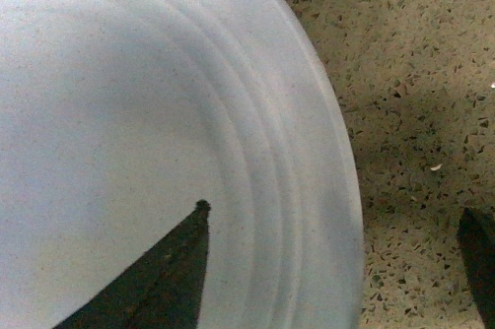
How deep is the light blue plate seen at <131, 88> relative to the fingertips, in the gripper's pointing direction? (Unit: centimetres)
I'd say 3.4 centimetres.

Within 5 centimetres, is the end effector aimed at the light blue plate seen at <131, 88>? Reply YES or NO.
NO

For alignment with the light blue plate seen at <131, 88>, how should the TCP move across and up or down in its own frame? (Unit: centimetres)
Move 5.9 centimetres to the left and 2.2 centimetres up.

